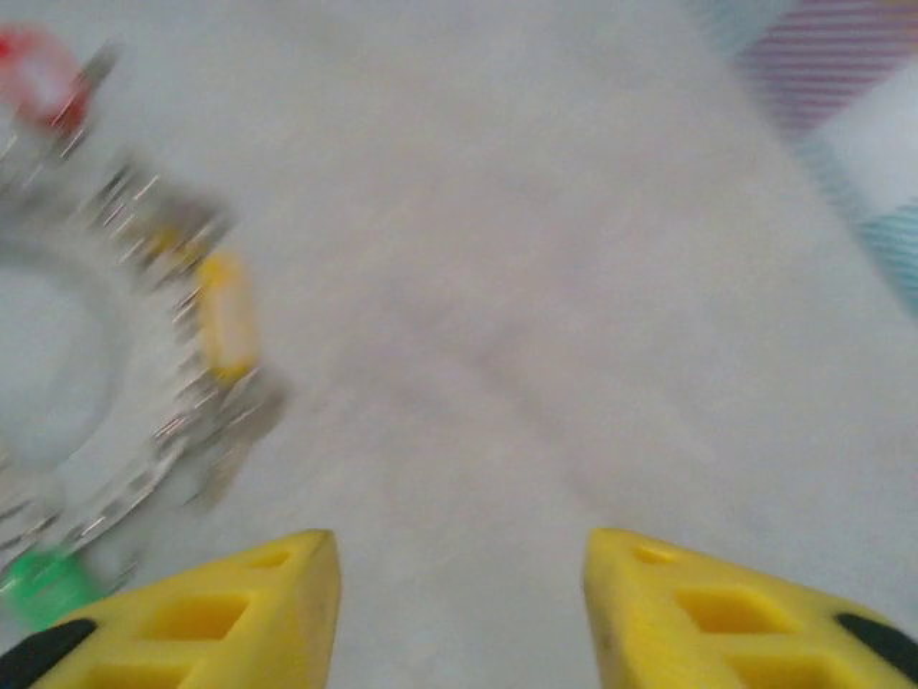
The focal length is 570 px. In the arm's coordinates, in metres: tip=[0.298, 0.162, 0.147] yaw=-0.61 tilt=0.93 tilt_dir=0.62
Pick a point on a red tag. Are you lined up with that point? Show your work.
Red tag: pixel (43, 86)
Going straight down, the gripper lands at: (312, 574)
Gap right in the picture ≈ -0.125 m
Gap up in the picture ≈ 0.185 m
Picture right, in the arm's axes = (cos(yaw), sin(yaw)) = (cos(-0.61), sin(-0.61)) = (0.820, -0.573)
Picture up, in the arm's axes = (-sin(yaw), cos(yaw)) = (0.573, 0.820)
Move = gap right × picture right + gap up × picture up = -0.125 × (0.820, -0.573) + 0.185 × (0.573, 0.820) = (0.004, 0.223) m
Target = tip + move = (0.298, 0.162) + (0.004, 0.223) = (0.302, 0.385) m
Distance to move = √(0.004² + 0.223²) = 0.223 m
Lined up (within 0.02 m)? 0.223 ≥ 0.02, so no
